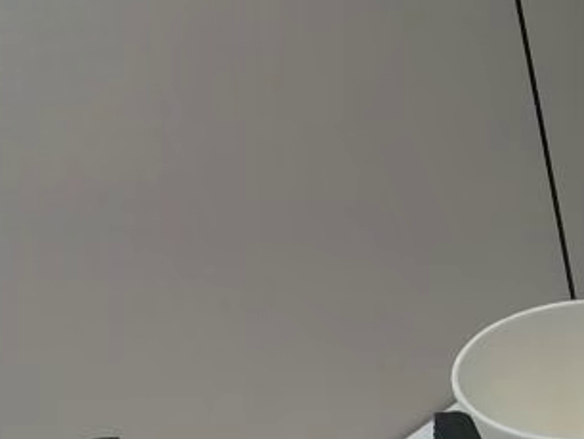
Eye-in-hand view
As for the spot at pixel (x=457, y=252) and the spot at pixel (x=277, y=41), the farther away is the spot at pixel (x=457, y=252).
Seen from the camera, the spot at pixel (x=367, y=2) lies at a depth of 38.2 centimeters.
Between the spot at pixel (x=535, y=264) and the spot at pixel (x=88, y=376), the one that comes first in depth is the spot at pixel (x=88, y=376).
The camera is separated from the spot at pixel (x=239, y=199) by 35.5 centimeters.
The camera sees the spot at pixel (x=296, y=23) at a depth of 36.0 centimeters.
Measured in 3D, the distance from the spot at pixel (x=457, y=252) to the spot at pixel (x=88, y=376) is 22.1 centimeters.
distance from the spot at pixel (x=239, y=199) to the spot at pixel (x=367, y=2) is roughly 12.2 centimeters
